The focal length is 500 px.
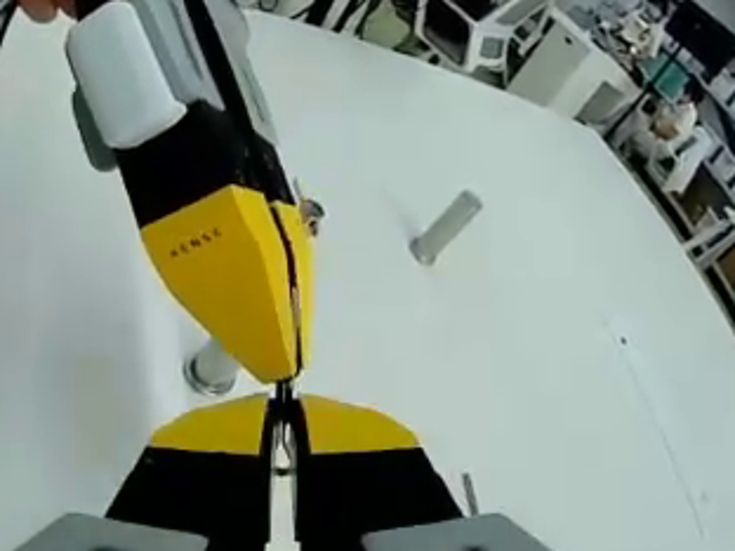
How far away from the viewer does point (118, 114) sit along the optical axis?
3.59 inches

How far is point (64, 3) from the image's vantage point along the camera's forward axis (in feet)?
0.382

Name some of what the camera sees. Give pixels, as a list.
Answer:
- cotter pin [279, 427]

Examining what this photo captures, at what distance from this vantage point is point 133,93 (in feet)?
0.297

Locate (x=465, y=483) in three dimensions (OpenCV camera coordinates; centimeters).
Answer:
(6.4, 12.9, 28.6)

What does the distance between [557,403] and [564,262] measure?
0.676ft

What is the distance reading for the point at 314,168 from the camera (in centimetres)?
38.9

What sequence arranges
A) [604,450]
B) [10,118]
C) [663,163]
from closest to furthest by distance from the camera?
[10,118] < [604,450] < [663,163]

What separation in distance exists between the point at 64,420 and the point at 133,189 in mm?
142

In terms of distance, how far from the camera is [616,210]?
0.784 meters

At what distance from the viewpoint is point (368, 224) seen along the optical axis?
0.383m

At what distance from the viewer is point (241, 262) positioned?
0.105 metres

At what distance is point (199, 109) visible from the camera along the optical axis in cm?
9.9

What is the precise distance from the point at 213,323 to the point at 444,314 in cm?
27.5

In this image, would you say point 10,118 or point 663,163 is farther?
point 663,163

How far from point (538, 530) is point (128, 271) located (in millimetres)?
306

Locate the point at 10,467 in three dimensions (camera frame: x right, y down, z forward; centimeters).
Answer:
(-13.7, 8.8, 15.6)

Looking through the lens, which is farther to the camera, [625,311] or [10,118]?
[625,311]
